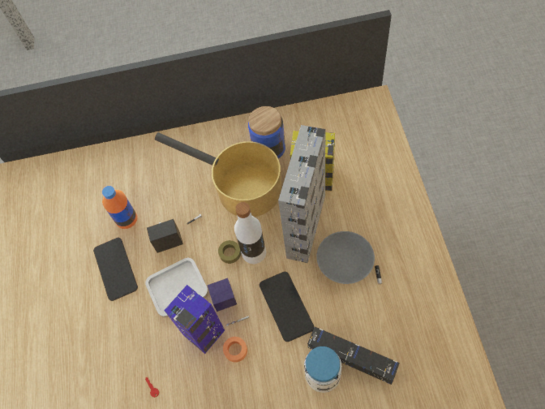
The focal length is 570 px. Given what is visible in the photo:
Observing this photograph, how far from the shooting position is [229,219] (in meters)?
1.451

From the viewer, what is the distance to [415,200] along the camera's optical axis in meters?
1.437

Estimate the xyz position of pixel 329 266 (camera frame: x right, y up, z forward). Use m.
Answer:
(0.135, -0.147, 1.365)

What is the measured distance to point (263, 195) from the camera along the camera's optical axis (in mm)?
1370

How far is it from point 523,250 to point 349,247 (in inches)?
47.59

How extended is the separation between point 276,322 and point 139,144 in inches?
25.28

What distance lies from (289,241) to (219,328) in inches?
9.82

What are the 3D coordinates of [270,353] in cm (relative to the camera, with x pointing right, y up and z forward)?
(-0.5, -33.2, 128.3)

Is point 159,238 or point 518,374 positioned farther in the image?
point 518,374

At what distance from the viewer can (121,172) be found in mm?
1546

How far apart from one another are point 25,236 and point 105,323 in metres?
0.344

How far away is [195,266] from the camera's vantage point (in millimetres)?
1381

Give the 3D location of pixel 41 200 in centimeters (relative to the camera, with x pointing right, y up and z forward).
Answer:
(-62.4, 1.0, 152.2)

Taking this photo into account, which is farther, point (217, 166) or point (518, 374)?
point (518, 374)

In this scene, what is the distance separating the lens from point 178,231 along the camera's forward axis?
1419 millimetres

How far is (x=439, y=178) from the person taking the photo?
2.474m

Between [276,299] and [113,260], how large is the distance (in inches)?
16.60

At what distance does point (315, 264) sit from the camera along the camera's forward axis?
1376mm

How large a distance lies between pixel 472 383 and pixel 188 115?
1019 millimetres

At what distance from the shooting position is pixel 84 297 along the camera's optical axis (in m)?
1.380
